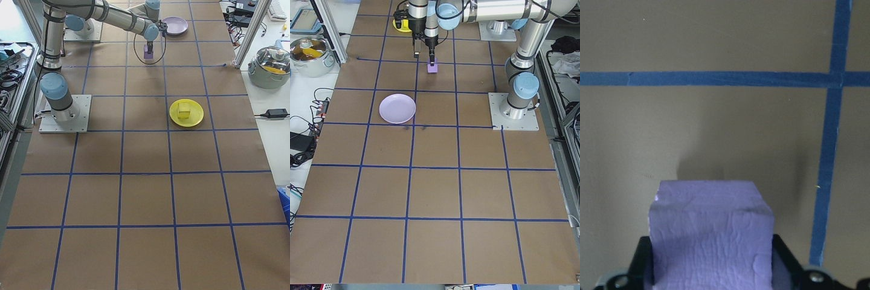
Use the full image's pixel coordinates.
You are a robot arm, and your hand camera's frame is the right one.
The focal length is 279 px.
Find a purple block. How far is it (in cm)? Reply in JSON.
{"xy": [711, 235], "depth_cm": 13.6}
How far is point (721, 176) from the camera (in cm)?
20.8
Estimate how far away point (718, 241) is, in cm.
13.6
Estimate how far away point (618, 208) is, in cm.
22.3
